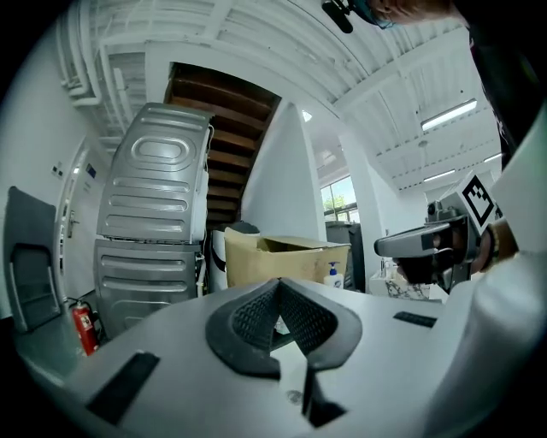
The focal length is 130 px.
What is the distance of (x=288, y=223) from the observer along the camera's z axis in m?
1.214

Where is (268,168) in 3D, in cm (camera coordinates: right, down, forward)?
(-6.6, -62.5, 162.0)

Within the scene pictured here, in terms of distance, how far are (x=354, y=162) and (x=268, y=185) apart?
3.858 ft

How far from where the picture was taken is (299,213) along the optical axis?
43.13 inches

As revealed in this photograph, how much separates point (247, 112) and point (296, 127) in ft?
2.129

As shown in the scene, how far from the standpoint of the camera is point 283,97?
1119 millimetres

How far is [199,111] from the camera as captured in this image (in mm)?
627

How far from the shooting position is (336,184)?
3936 millimetres

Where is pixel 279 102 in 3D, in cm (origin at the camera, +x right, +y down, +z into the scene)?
(7.0, -134.2, 121.5)

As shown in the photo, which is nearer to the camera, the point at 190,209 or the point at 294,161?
the point at 190,209

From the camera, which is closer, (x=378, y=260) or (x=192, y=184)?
(x=192, y=184)

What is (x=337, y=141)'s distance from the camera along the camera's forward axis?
187.7cm

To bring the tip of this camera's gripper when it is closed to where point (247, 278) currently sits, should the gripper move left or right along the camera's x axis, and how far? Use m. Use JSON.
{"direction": "left", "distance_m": 0.111}

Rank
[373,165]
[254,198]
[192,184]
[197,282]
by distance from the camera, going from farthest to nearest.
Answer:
[373,165] > [254,198] > [192,184] > [197,282]

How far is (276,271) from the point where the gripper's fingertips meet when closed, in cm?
35.6

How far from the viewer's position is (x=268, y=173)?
1.612 meters

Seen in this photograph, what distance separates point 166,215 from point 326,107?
185.9 cm

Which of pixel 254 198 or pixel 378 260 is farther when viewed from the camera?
pixel 254 198

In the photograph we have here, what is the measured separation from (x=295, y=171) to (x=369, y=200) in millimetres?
958

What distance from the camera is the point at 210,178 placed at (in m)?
1.639

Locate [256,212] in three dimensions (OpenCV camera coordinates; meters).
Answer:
(-0.245, -0.062, 1.840)

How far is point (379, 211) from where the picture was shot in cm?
123.1

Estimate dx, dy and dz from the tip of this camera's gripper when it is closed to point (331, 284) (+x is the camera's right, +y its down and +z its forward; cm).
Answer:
(22.8, 22.6, 36.1)

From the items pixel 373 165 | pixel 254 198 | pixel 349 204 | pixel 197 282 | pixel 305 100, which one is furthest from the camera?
pixel 349 204

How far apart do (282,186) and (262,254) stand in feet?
3.321

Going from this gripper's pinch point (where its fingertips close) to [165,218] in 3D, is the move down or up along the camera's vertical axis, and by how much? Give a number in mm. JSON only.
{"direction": "up", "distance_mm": 46}

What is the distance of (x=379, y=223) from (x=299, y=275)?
51.10 inches
